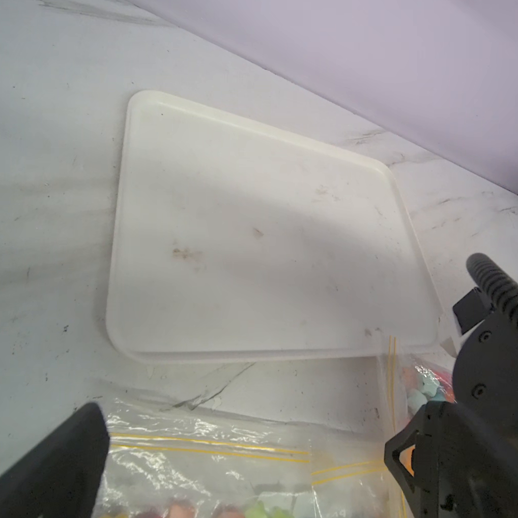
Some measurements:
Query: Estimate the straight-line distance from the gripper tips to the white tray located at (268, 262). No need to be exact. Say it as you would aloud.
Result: Ten inches
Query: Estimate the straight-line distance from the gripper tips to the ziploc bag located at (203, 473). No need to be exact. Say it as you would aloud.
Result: Seven inches
